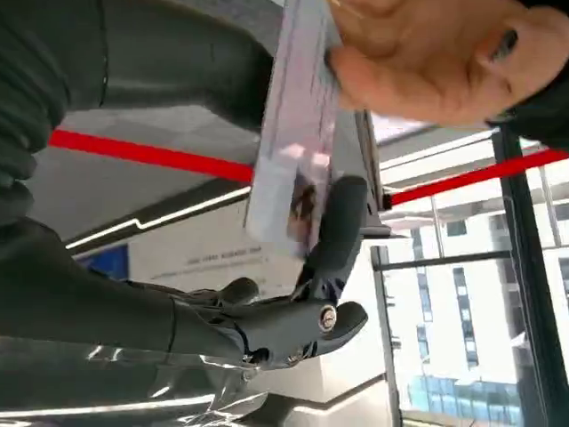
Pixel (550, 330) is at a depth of 282 centimetres.
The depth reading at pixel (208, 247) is 433 centimetres.
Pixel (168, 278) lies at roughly 487 centimetres from the camera.
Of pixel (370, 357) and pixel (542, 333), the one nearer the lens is pixel (542, 333).
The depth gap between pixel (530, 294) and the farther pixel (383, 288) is 118 centimetres.
